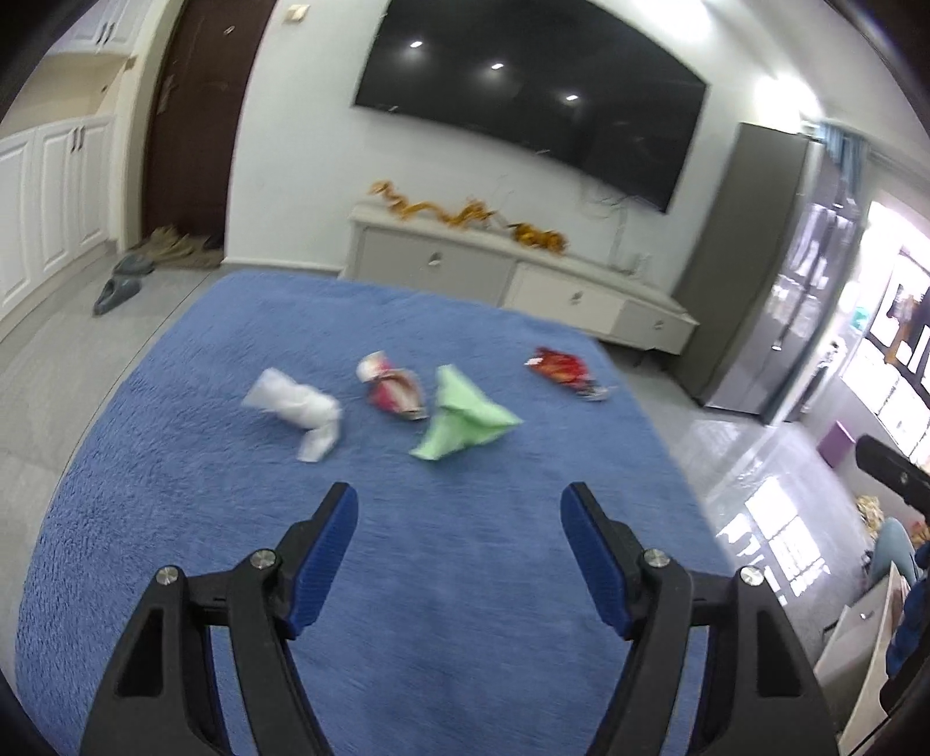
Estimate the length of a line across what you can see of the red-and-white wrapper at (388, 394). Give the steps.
Real size ≈ 4.1 cm
Edge pixels: (378, 408), (407, 370)
Size in the image = √((407 - 378)² + (408 - 370)²) = 48 px
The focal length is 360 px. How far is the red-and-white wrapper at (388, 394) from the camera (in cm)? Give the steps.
Distance = focal length · real size / size in the image = 360 · 4.1 / 48 = 30.7 cm
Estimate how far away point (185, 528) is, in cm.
16.5
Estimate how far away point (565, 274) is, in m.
1.393
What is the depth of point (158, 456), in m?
0.194
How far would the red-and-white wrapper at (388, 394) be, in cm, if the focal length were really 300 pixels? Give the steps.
Distance = focal length · real size / size in the image = 300 · 4.1 / 48 = 25.6 cm
